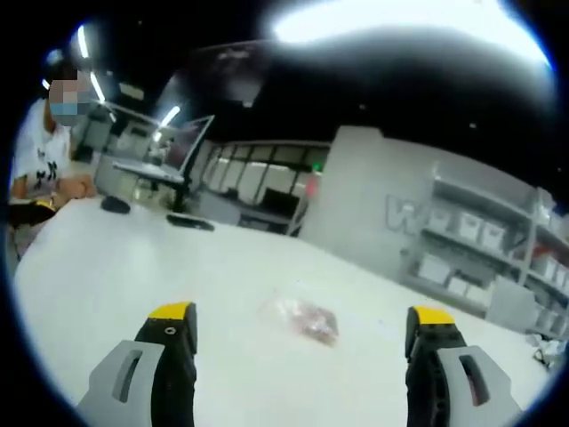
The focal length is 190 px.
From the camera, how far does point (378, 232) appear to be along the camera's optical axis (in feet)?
9.156

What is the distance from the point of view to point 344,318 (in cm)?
33.1

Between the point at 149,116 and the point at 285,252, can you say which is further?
the point at 149,116

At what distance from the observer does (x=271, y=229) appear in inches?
109.91

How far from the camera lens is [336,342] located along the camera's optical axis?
0.237 m

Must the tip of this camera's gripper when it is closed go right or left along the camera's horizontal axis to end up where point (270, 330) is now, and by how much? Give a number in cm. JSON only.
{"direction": "left", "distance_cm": 4.5}

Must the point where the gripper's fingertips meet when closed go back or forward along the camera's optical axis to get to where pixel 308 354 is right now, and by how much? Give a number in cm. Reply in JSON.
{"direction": "forward", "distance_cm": 6.8}

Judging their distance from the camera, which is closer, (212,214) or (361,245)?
(212,214)

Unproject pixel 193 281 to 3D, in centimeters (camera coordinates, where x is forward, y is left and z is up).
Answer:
(26.2, 16.6, -9.9)

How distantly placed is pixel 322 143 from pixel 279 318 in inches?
167.18

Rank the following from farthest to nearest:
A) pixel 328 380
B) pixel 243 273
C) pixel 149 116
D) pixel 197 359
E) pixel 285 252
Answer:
pixel 149 116, pixel 285 252, pixel 243 273, pixel 328 380, pixel 197 359

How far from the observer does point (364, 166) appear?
307.0 centimetres

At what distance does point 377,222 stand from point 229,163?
4530mm

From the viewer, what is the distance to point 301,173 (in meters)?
4.239

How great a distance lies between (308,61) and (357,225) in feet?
9.126

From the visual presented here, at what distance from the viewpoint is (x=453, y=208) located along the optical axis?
2.051m

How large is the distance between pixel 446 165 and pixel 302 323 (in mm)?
3535

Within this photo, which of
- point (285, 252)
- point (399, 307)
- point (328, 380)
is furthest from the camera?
point (285, 252)

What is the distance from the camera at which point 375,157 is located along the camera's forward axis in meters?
3.002

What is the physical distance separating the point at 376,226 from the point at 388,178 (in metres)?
0.859

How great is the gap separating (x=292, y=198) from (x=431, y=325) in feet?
10.957

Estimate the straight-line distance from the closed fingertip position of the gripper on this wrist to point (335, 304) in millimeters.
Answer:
300

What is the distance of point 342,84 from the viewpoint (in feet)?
7.716

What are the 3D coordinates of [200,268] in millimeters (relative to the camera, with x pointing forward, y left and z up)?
(318, 181, -91)

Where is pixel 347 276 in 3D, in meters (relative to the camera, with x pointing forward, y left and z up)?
(0.691, -0.201, -0.218)

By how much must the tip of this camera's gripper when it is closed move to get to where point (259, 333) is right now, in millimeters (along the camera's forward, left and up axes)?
(82, 59, -92)
